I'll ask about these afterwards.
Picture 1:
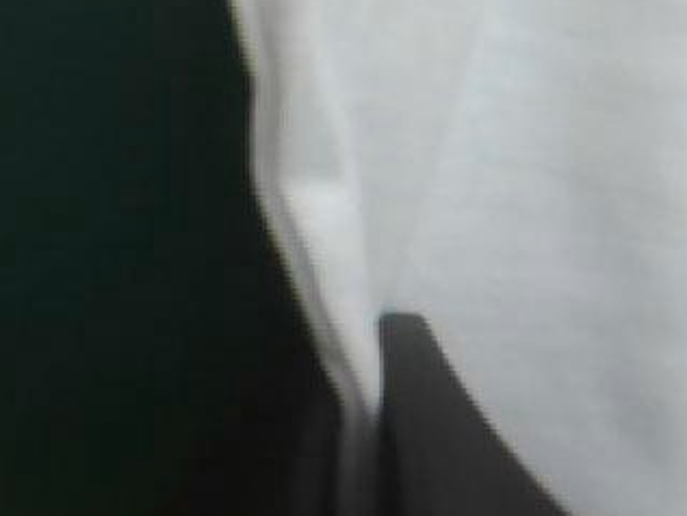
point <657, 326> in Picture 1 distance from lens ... 13 centimeters
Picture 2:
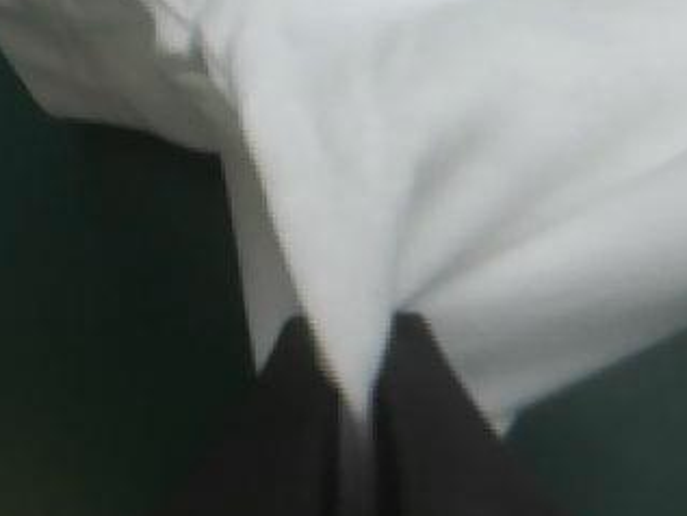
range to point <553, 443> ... 22 centimeters
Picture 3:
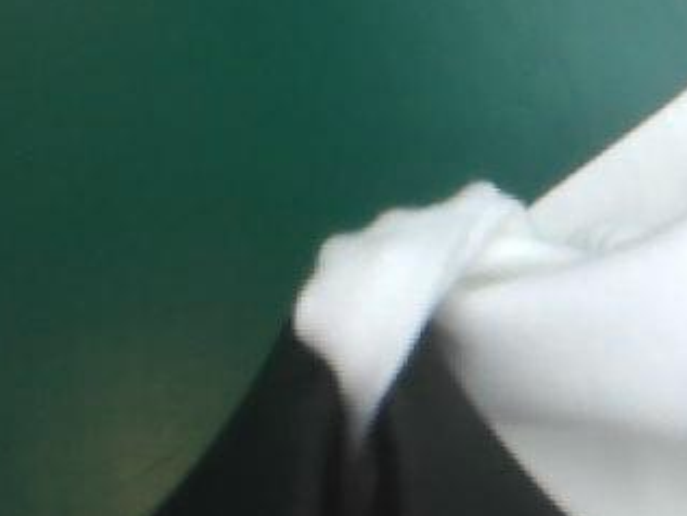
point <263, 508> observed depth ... 8 centimeters
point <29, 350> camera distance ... 19 centimeters
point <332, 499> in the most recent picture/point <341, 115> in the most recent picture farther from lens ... point <341, 115> in the most recent picture
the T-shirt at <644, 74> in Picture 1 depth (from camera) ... 13 centimeters
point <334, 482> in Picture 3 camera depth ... 10 centimeters
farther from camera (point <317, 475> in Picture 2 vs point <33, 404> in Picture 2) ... point <33, 404> in Picture 2
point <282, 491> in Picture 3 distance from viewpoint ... 8 centimeters
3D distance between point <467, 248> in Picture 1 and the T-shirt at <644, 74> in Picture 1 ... 3 centimeters
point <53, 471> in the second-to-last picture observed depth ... 23 centimeters
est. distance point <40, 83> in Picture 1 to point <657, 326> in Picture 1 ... 8 centimeters
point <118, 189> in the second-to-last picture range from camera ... 23 centimeters
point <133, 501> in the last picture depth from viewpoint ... 18 centimeters
